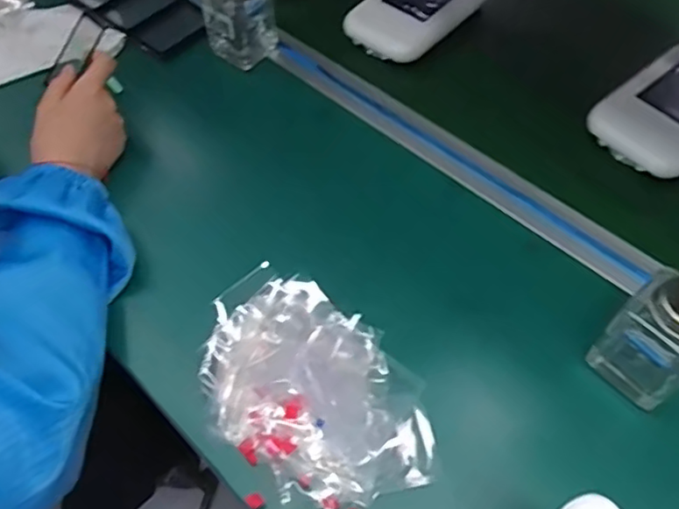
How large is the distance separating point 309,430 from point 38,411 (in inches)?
6.63

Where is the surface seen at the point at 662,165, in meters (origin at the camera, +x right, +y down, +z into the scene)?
(0.283, -0.079, 0.515)

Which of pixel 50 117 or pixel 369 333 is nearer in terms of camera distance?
pixel 369 333

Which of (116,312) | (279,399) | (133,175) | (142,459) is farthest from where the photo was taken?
(142,459)

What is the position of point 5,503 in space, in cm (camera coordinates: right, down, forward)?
(-18.7, 13.8, 34.4)

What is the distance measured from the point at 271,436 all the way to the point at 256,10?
40.8 centimetres

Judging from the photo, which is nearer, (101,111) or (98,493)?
(101,111)

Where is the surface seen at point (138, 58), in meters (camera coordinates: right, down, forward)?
(-0.226, -0.221, 0.651)

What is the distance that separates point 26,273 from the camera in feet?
1.349

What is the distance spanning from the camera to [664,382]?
39.6 cm

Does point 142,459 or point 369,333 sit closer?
point 369,333

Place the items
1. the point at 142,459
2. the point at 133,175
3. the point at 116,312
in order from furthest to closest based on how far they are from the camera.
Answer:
the point at 142,459
the point at 133,175
the point at 116,312

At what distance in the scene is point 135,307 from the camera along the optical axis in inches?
19.33

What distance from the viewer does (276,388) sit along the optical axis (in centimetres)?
41.9

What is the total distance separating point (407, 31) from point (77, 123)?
1.112ft

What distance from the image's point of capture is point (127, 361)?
47.9cm

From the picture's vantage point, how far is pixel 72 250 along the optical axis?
1.430 feet

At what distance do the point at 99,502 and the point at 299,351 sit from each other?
337 millimetres

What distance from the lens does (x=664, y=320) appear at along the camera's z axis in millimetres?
362

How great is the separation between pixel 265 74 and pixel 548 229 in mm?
332

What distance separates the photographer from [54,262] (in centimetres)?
42.3

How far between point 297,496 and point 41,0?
659 millimetres

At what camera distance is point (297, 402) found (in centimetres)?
41.4
